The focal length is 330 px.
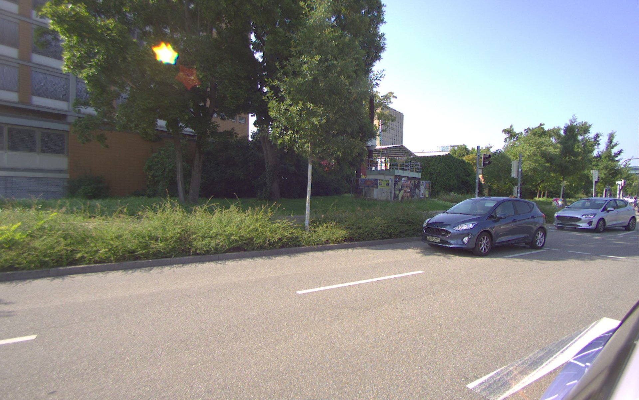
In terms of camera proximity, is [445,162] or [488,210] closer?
[488,210]

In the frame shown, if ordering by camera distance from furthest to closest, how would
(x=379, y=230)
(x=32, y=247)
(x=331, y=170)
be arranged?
(x=331, y=170), (x=379, y=230), (x=32, y=247)

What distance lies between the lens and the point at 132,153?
77.7 feet

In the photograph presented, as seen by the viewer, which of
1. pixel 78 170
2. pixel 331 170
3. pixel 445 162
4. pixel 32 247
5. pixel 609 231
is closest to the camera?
pixel 32 247

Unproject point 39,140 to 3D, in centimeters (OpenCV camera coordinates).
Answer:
(-1664, -322, 1994)

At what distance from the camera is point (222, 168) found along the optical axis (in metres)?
27.0

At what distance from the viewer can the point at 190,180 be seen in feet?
54.9

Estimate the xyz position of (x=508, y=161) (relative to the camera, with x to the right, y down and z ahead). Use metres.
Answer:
(21.83, -3.76, 37.39)

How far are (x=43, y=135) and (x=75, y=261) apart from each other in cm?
1868

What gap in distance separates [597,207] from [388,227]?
34.4 feet

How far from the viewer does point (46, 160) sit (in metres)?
20.2

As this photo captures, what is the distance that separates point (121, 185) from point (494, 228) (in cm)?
2355

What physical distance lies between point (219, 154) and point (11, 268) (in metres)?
23.2

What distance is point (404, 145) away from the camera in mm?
70609

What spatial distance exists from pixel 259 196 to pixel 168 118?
861cm

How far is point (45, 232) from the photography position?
6538 millimetres

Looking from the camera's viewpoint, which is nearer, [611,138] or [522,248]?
[522,248]

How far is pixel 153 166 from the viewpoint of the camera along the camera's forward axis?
2369 centimetres

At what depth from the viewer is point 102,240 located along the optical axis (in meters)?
6.68

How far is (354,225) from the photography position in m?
9.93

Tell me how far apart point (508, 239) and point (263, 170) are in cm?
1978

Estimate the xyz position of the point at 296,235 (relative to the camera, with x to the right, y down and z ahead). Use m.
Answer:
(-0.52, 1.05, 9.07)
